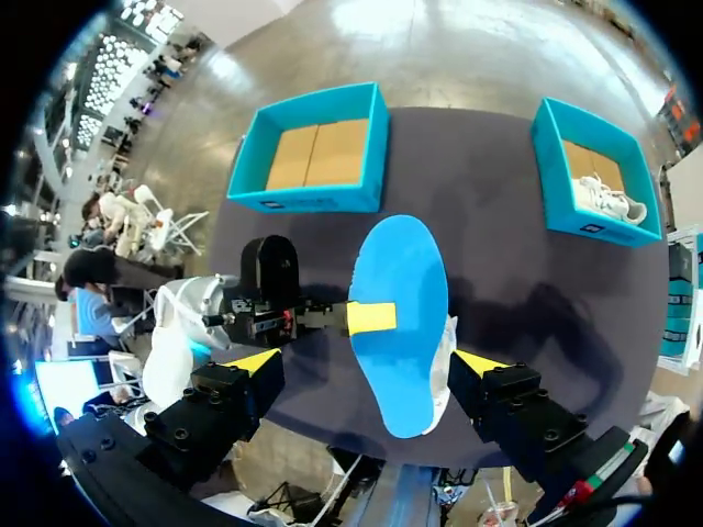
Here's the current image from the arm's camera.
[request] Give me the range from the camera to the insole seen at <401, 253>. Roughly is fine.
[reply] The camera is 8 inches from the insole seen at <401, 253>.
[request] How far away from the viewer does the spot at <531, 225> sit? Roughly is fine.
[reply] I'd estimate 17 inches.
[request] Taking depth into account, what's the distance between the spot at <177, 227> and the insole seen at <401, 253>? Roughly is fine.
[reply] They're about 87 inches apart.
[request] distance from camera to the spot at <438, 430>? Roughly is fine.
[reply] I'd estimate 18 inches.
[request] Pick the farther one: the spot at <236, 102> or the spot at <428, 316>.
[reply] That's the spot at <236, 102>.
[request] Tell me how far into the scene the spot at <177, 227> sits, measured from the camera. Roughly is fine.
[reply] Maybe 60 inches.
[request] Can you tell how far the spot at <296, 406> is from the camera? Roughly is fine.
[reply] It's roughly 22 inches from the lens.
